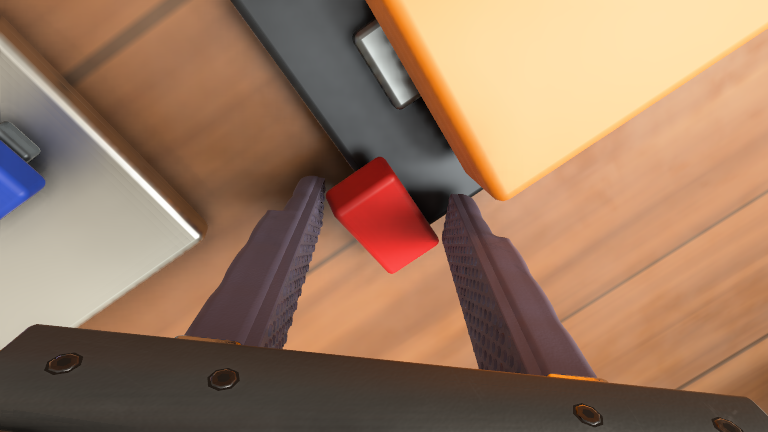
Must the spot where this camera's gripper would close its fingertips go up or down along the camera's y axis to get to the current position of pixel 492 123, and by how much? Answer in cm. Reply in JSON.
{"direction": "up", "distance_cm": 2.8}

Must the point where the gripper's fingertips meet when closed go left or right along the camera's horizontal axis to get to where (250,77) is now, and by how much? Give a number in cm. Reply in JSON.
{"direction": "left", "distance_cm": 5.7}

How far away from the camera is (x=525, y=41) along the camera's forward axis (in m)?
0.139

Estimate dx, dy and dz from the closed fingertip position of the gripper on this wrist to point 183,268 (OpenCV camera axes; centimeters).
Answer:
(-9.8, 2.9, 0.9)

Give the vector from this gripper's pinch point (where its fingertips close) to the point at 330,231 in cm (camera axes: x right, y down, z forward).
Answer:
(-2.8, 1.1, 1.6)

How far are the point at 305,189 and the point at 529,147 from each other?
8.9cm

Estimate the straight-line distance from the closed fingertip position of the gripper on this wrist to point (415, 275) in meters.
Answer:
0.055

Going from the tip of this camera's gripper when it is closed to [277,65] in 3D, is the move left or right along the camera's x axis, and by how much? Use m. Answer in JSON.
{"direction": "left", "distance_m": 0.043}

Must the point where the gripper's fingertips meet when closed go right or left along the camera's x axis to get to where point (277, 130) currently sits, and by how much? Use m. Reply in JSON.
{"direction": "left", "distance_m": 0.048}

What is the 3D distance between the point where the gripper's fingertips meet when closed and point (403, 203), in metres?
0.024

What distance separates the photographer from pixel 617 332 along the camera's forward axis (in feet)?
0.977

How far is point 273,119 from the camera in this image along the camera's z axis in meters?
0.196

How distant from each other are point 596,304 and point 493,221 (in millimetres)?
102

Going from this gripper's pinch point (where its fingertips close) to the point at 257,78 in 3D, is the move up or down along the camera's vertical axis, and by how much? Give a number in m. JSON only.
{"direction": "up", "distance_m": 0.055}

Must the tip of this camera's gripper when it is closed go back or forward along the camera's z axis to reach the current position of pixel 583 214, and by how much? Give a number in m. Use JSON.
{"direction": "forward", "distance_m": 0.043}

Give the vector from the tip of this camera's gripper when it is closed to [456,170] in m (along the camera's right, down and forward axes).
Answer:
(0.034, -0.018, 0.000)

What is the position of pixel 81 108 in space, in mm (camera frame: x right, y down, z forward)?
(-115, -41, 169)

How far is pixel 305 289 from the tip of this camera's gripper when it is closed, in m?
0.066

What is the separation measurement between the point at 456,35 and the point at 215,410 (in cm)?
11.8

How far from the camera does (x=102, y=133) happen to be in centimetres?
17.3
